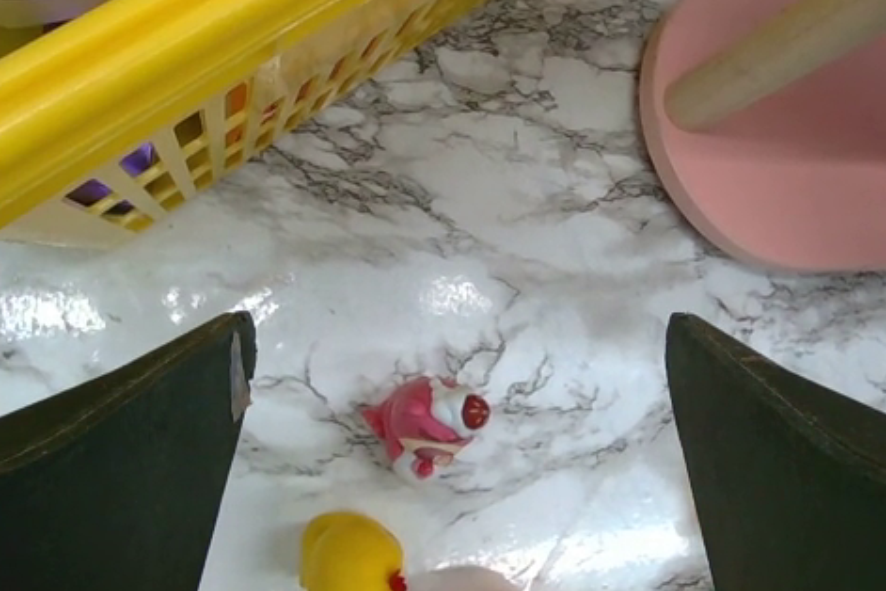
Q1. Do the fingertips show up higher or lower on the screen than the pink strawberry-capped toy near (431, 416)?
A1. higher

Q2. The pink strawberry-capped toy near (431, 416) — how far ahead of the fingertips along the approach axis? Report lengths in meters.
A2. 0.052

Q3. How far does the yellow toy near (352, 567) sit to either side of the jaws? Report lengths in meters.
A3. 0.045 to the left

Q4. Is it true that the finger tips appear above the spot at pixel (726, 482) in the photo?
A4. yes

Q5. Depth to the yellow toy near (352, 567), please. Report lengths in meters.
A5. 0.276

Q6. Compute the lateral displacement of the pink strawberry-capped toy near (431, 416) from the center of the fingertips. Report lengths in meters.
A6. 0.016 to the left

